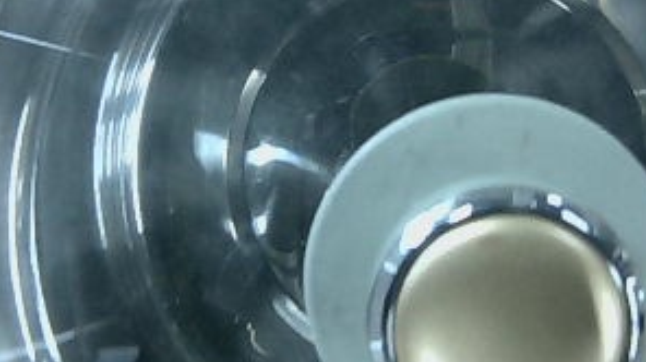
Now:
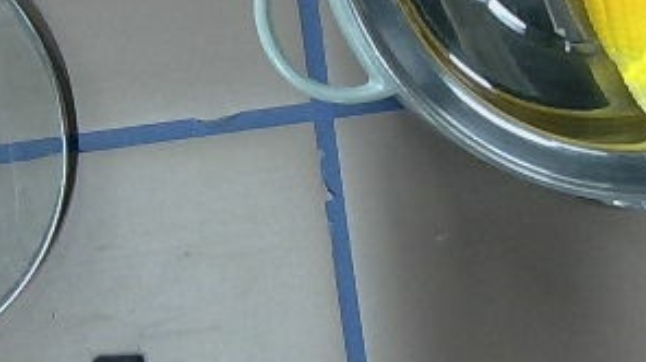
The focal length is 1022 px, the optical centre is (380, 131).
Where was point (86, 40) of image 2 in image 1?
out of view
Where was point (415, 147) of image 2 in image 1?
out of view
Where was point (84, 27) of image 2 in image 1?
out of view
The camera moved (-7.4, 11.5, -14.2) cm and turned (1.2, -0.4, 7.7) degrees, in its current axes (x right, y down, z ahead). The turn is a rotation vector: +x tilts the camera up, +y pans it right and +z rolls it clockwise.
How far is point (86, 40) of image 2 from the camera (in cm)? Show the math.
Match in image 1: out of view, so can't triangulate
Depth ~ 50.1 cm
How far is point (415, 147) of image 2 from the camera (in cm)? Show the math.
Match in image 1: out of view, so can't triangulate
Depth ~ 50.9 cm
